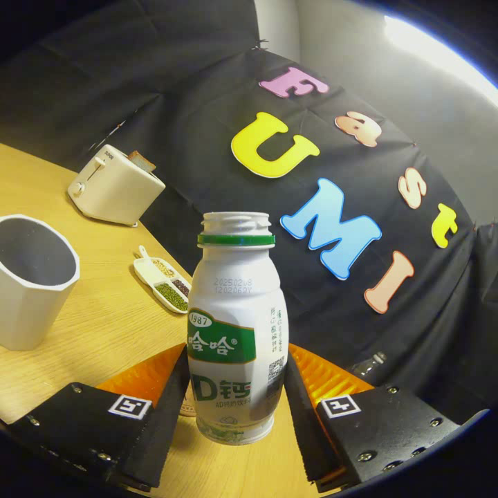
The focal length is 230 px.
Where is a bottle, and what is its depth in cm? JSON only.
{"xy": [238, 325], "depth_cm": 10.1}
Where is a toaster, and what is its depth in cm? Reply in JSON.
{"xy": [115, 185], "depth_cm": 47.0}
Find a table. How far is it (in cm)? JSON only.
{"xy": [102, 333], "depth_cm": 23.9}
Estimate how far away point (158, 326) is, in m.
0.357
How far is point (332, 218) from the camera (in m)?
0.815
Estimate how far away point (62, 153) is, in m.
0.681
